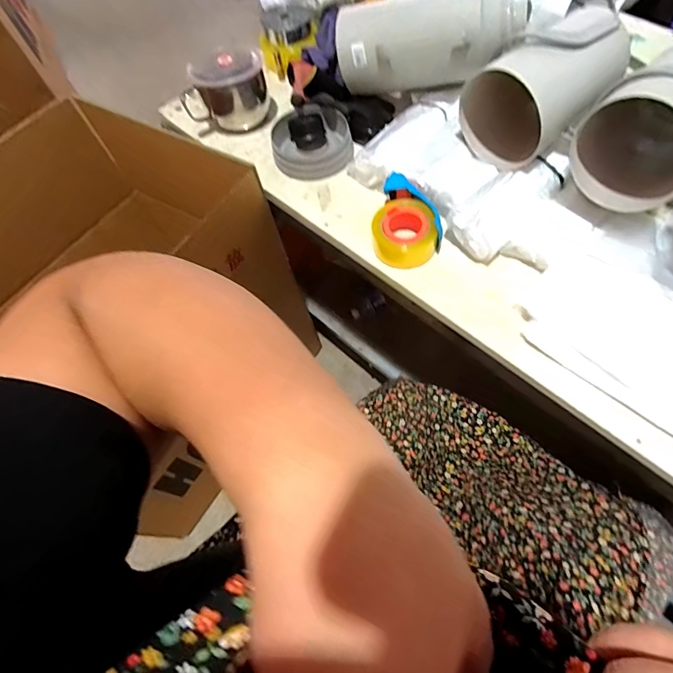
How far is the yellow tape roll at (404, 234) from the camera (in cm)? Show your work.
Opposite edges: (404, 197), (404, 270)
Actual size ≈ 12.0 cm
Size in pixels = 270 − 197 = 73 px
Focal length ≈ 410 px
Depth = focal length × actual size / size in pixels = 410 × 12.0 / 73 = 67.4 cm
